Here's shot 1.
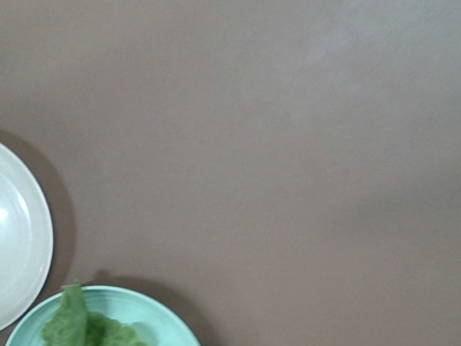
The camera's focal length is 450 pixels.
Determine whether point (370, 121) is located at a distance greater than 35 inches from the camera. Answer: nope
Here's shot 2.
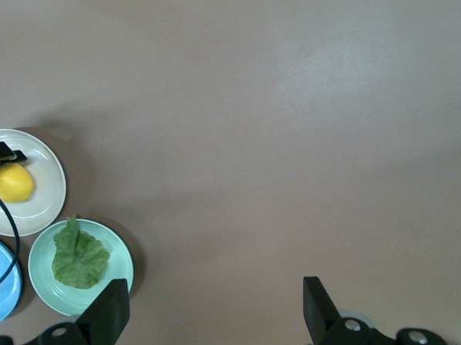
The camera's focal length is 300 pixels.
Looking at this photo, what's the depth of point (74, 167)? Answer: Estimated at 21.9 inches.
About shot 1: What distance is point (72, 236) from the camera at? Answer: Maybe 16.1 inches.
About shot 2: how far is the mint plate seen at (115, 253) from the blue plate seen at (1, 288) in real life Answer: I get 9.3 inches.
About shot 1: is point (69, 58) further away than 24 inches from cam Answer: nope
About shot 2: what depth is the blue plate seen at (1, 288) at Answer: Its depth is about 22.9 inches.
